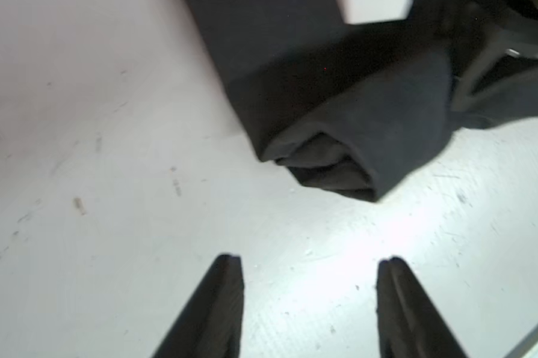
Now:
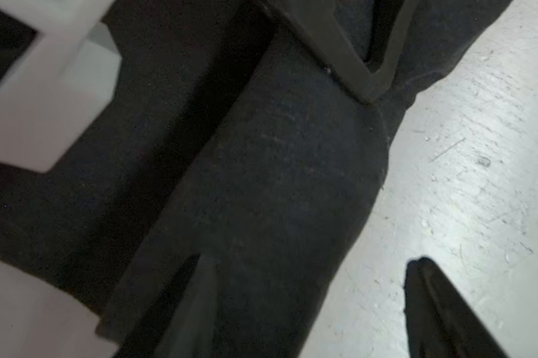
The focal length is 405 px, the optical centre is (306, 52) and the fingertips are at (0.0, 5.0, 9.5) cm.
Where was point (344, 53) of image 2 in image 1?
[473, 76]
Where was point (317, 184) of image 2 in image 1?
[401, 135]
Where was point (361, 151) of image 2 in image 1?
[427, 138]
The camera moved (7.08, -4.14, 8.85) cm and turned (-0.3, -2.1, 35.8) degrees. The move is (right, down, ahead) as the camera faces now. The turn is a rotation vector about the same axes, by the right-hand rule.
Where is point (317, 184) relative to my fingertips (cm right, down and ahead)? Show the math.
Same point in image 1: (401, 135)
Lens distortion: small
Corrected for the turn = (401, 135) rotated by (0.3, 2.1, -35.8) degrees = (446, 57)
Disparity in x = 446 - 317 = 129 px
Pixels from centre = 446 - 306 = 140 px
Depth = (focal length * move right - pixels from centre * move ahead) / disparity = (405 * 7.08 - 140 * 8.85) / 129 = (2867.4 - 1239) / 129 = 1628.4 / 129 = 12.6 cm
Right of the camera ~ 0.3 cm
Down from the camera ~ 3.9 cm
Offset = (right, down, depth) - fingertips = (0.3, 3.9, 12.6) - (0.0, 5.0, 9.5) = (0.3, -1.1, 3.1) cm
Between the fingers? no
